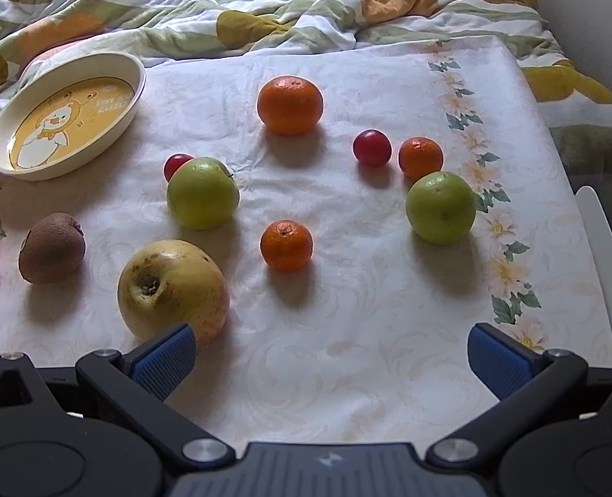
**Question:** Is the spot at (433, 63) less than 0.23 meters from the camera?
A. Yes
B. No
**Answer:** B

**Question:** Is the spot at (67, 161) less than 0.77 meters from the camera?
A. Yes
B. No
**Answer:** A

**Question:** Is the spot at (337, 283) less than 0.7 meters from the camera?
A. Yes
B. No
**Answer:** A

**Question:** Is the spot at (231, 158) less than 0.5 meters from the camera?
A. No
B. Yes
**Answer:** B

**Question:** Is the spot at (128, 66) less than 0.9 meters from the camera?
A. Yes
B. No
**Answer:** A

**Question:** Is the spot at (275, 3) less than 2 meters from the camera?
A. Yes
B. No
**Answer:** A

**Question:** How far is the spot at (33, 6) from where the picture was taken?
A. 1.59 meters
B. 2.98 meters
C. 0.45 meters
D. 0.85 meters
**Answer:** D

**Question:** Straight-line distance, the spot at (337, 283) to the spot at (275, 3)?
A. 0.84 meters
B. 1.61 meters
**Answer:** A

